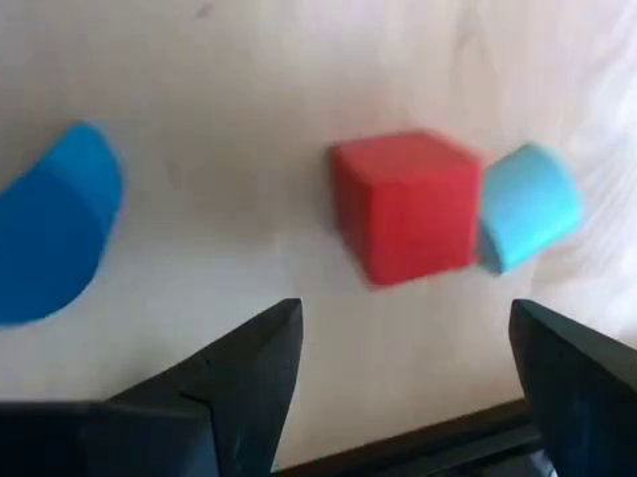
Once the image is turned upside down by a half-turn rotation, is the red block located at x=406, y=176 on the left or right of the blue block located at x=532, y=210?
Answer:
right
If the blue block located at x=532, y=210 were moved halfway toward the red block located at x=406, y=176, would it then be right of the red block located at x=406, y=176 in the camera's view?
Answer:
yes
